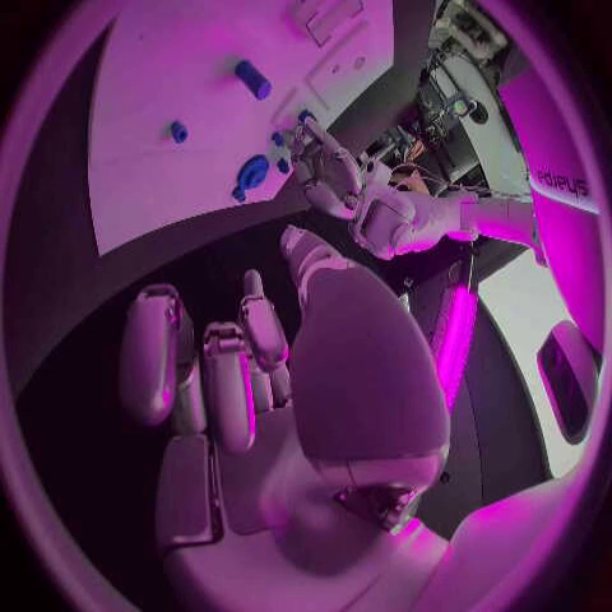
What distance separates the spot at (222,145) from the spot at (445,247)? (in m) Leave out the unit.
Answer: 2.711
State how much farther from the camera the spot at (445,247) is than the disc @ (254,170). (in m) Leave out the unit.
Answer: 1.591
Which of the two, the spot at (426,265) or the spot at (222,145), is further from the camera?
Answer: spot at (426,265)
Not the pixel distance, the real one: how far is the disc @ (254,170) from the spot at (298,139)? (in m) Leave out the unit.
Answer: 0.083
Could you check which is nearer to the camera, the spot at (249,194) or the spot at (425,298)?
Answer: spot at (249,194)
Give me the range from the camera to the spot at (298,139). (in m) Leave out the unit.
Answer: 0.227
